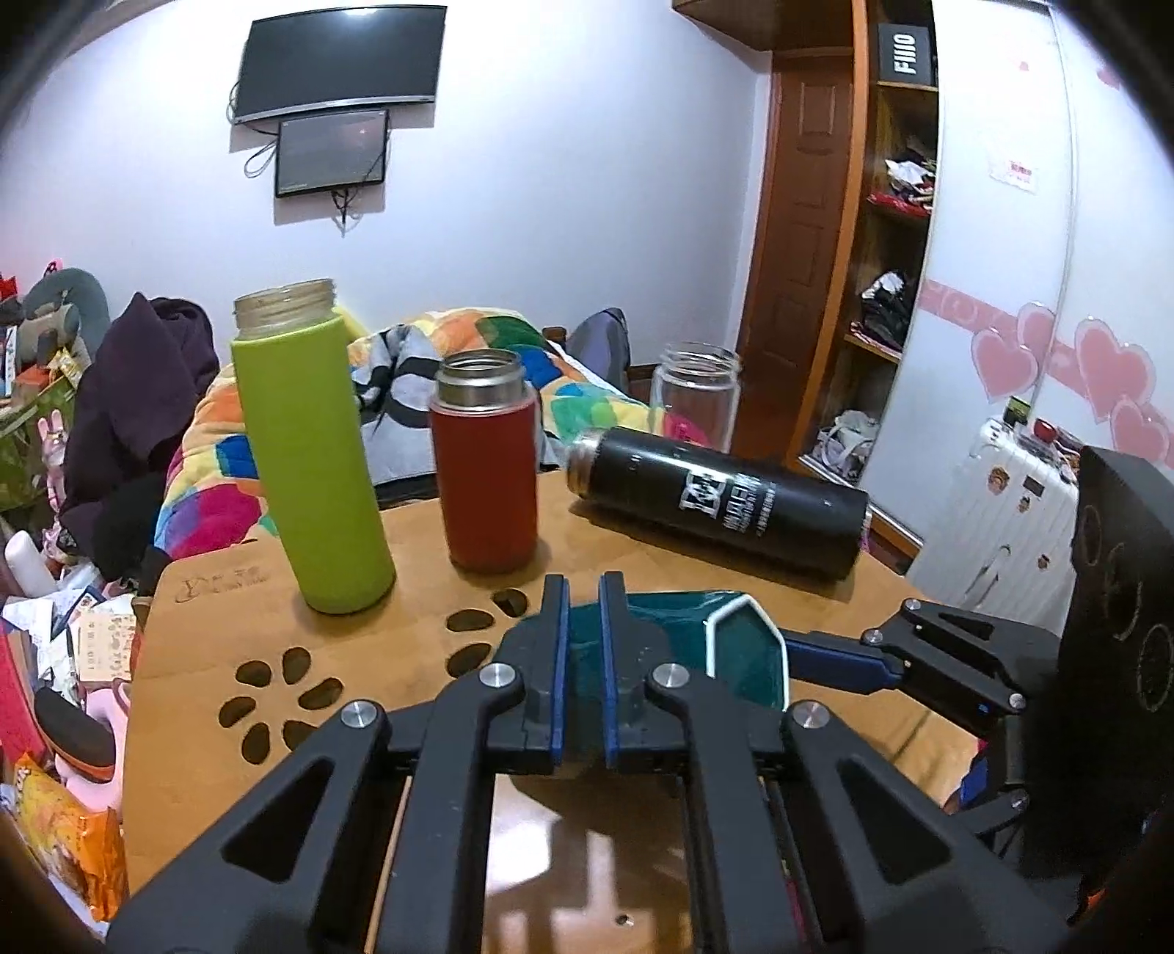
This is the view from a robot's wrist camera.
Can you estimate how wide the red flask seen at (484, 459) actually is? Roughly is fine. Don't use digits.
Six centimetres.
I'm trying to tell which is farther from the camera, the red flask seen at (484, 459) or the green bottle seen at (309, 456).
The red flask.
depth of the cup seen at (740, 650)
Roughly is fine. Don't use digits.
Twelve centimetres.
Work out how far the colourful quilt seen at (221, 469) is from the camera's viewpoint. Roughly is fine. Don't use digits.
Forty-eight centimetres.
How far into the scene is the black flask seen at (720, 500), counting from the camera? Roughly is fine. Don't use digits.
Twenty-seven centimetres.
